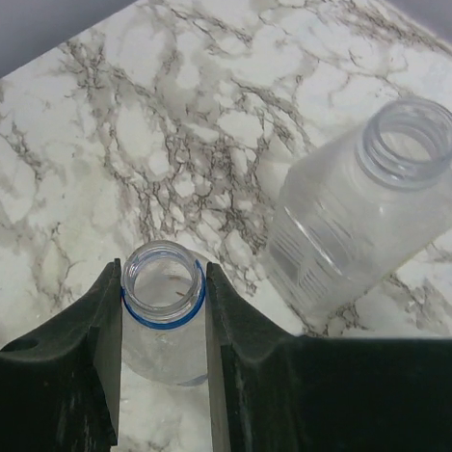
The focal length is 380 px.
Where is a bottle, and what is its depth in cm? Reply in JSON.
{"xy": [371, 197], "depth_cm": 17.8}
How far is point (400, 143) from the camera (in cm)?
16.4
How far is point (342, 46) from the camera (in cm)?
45.8
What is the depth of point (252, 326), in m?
0.084
